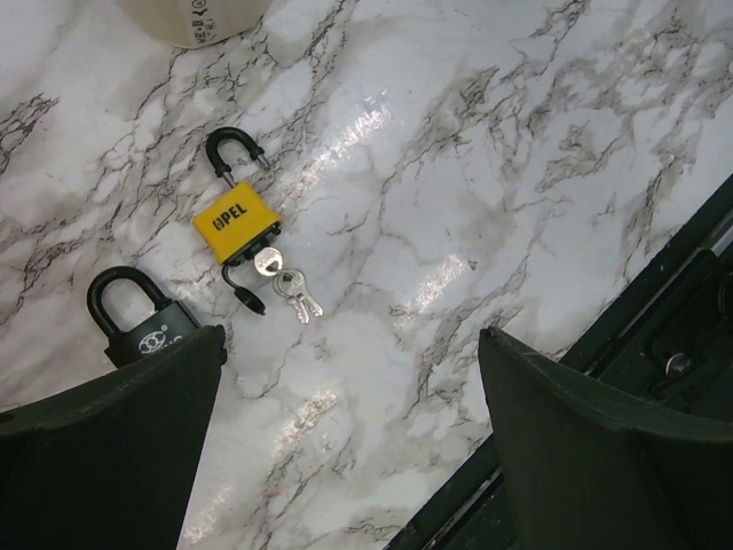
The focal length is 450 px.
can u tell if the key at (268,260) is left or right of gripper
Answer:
left
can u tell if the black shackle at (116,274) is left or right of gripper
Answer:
left
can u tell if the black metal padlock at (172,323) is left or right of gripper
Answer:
left
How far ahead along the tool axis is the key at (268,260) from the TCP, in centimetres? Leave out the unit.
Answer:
11.7
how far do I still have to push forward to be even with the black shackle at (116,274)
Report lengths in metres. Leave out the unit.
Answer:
0.101
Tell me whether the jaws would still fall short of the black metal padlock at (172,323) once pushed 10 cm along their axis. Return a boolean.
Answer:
false
